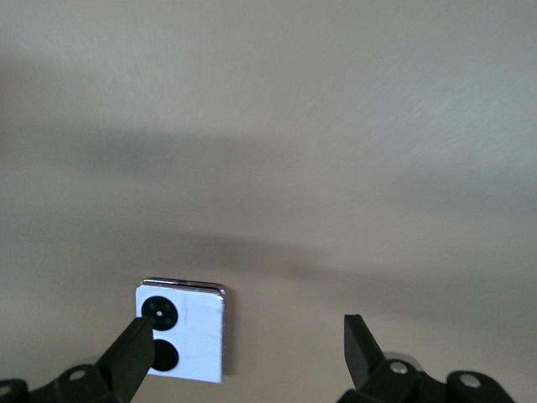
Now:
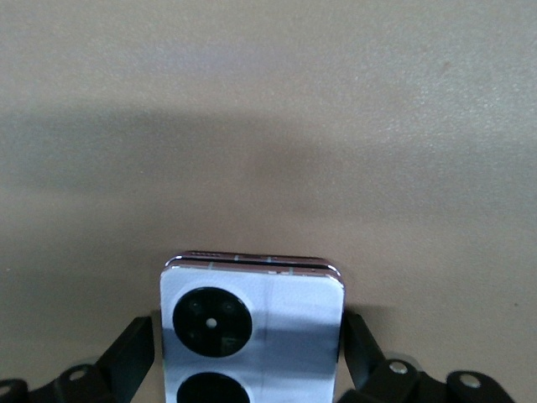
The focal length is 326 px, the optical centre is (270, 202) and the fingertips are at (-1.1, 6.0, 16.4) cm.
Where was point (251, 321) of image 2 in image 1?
[177, 313]
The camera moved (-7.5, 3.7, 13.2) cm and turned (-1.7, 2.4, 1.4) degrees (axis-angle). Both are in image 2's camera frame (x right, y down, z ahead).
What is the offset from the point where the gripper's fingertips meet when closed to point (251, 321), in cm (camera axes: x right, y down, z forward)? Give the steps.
Match in image 1: (177, 313)
Lens distortion: small
Without the rotation = (177, 313) rotated by (1.7, -2.4, -1.4) degrees = (166, 306)
Disparity in x = 166 − 251 = -85 px
Pixels from centre = 166 − 270 = -104 px
Depth = (focal length × move right − pixels from centre × move ahead) ÷ disparity = (326 × (-7.5) − (-104) × 13.2) ÷ (-85) = (-2445 − (-1372.8)) ÷ (-85) = -1072.2 ÷ (-85) = 12.6 cm
Right of the camera = (x − centre x) × depth ÷ focal length = (251 − 270) × 12.6 ÷ 326 = -0.7 cm
Down from the camera = (y − centre y) × depth ÷ focal length = (321 − 202) × 12.6 ÷ 326 = 4.6 cm
Offset = (right, down, depth) − fingertips = (-0.7, 4.6, 12.6) − (-1.1, 6.0, 16.4) = (0.4, -1.4, -3.8) cm
If I closed now, would that point be between the fingertips? maybe
